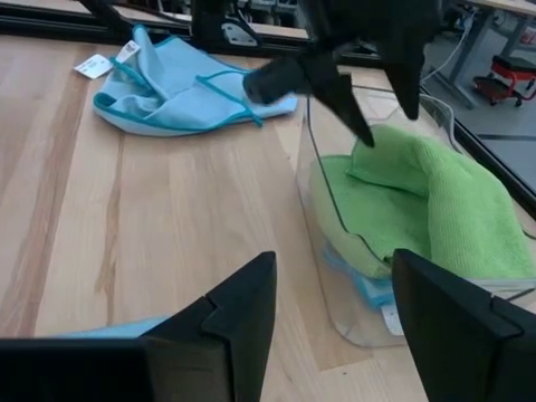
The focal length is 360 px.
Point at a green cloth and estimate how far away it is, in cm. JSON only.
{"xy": [412, 197], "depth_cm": 34.9}
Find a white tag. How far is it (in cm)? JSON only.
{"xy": [94, 67], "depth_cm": 49.8}
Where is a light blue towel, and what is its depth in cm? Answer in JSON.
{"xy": [171, 94], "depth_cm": 47.4}
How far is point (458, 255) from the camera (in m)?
0.262
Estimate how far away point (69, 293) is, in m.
0.265
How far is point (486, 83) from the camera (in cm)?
304.3
